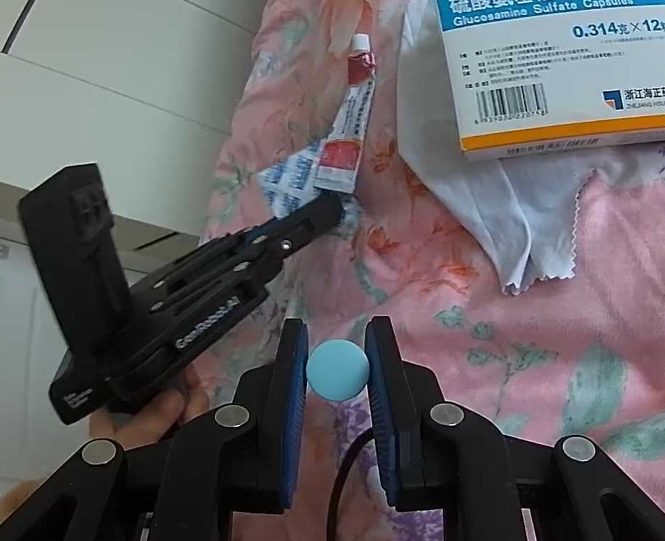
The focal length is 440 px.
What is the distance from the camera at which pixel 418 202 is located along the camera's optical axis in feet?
0.638

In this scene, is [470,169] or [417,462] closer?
[417,462]

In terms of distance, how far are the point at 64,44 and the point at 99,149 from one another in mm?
340

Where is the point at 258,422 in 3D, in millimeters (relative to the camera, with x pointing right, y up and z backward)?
(-13, -28, -76)

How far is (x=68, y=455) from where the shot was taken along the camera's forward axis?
4.304 ft

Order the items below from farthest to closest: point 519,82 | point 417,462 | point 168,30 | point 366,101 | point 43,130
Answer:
point 168,30 → point 43,130 → point 366,101 → point 519,82 → point 417,462

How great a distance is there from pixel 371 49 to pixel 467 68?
0.302ft

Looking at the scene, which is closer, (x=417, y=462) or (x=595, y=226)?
(x=417, y=462)

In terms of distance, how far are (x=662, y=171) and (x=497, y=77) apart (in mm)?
77

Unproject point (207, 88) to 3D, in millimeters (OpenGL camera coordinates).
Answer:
(-393, 562, -1238)

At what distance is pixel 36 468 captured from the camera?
121.2 centimetres

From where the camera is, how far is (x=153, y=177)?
1.117 metres

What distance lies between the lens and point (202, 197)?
1219 millimetres

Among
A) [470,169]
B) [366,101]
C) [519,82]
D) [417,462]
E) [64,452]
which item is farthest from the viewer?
[64,452]

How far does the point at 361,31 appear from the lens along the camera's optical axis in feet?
0.755

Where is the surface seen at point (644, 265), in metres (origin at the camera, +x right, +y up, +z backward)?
(0.111, -0.002, -0.127)

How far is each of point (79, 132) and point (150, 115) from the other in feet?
0.722

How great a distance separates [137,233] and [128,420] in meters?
1.161

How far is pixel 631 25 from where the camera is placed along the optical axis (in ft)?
0.370

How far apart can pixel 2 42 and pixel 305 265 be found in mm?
1181

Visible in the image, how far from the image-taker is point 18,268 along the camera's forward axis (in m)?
1.269

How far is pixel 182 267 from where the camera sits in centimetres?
25.6

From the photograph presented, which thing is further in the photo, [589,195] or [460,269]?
[460,269]
